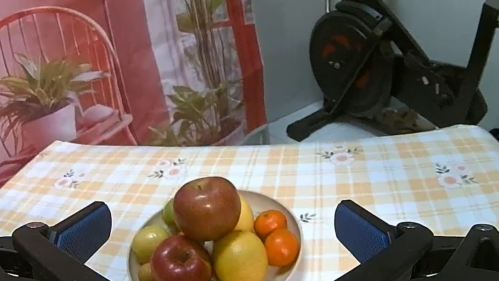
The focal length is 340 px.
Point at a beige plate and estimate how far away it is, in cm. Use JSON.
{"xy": [260, 203], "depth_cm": 41.4}
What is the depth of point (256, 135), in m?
1.23
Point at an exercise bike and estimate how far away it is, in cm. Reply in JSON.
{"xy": [367, 61], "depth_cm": 125.3}
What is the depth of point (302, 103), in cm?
172.3
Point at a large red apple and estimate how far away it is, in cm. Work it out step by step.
Pixel: (206, 207)
Edges: (174, 214), (240, 204)
Apparent size = √((240 - 174)² + (214 - 204)²) = 67 px
Real size ≈ 6.3 cm
Distance from the camera = focal length × real size / apparent size = 340 × 6.3 / 67 = 32.0 cm
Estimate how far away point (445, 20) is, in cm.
113.4
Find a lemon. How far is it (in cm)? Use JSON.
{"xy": [240, 256], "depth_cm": 30.2}
